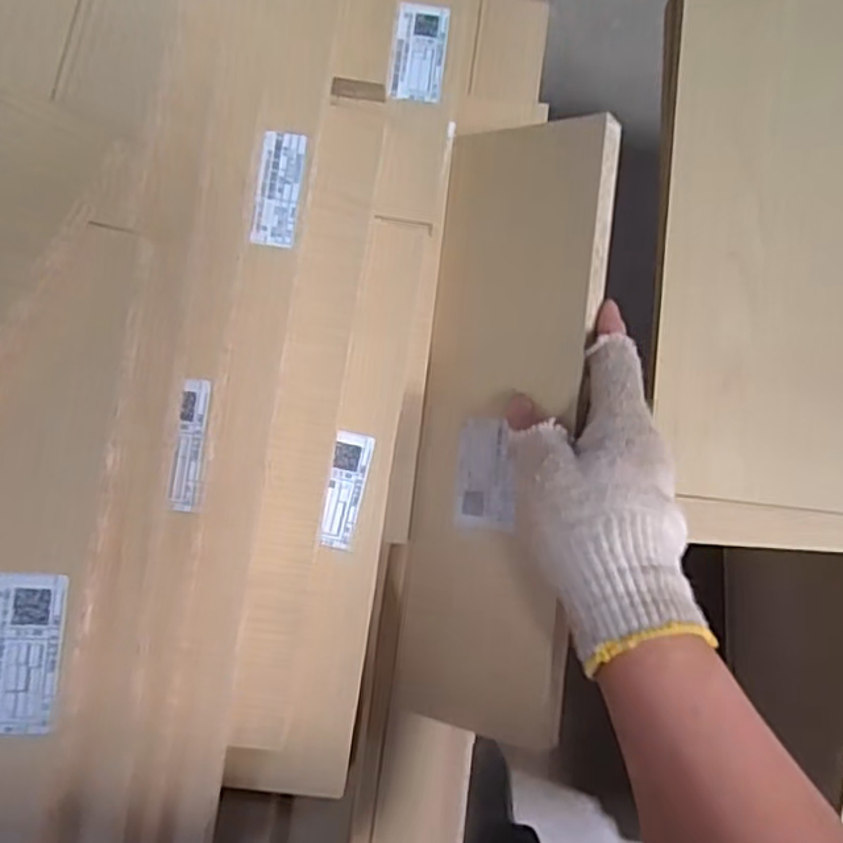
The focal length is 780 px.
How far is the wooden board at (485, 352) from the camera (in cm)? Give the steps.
Endpoints: (542, 124), (478, 735)
True size ≈ 33.9 cm
Apparent size = √((542 − 478)² + (735 − 124)²) = 614 px
Distance = focal length × true size ÷ apparent size = 780 × 33.9 ÷ 614 = 43.1 cm
